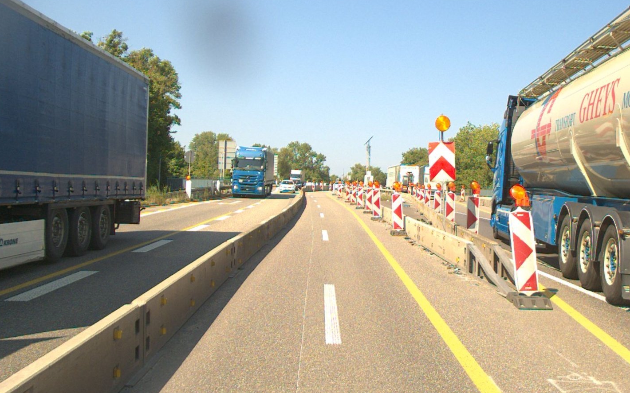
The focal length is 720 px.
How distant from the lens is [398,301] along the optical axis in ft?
30.6

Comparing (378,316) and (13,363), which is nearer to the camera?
(13,363)

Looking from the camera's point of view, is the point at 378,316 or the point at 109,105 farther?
the point at 109,105

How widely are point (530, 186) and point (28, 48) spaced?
1232 centimetres

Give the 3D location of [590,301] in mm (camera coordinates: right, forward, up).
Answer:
(3650, 9355, -1336)

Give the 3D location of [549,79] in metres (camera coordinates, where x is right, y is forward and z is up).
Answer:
(4.94, 14.80, 2.34)

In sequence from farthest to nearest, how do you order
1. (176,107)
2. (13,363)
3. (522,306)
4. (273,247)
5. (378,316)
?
(176,107)
(273,247)
(522,306)
(378,316)
(13,363)

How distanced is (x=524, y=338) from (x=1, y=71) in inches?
306

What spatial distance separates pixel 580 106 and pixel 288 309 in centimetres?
596

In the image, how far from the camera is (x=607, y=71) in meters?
10.5

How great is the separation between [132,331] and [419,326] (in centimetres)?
344

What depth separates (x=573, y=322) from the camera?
8.06 m

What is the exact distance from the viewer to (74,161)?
13.2m

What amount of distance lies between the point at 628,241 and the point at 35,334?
680 centimetres

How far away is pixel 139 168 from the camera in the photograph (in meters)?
17.8

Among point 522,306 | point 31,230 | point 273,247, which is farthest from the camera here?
point 273,247

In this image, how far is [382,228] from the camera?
24.1 meters

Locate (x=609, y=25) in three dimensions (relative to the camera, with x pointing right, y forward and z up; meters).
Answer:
(4.27, 10.15, 2.36)

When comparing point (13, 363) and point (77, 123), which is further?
point (77, 123)

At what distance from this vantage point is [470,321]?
8140mm

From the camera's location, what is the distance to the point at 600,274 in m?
9.73

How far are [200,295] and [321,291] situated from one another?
2.24 m

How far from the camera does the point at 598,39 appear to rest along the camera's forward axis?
10948 millimetres
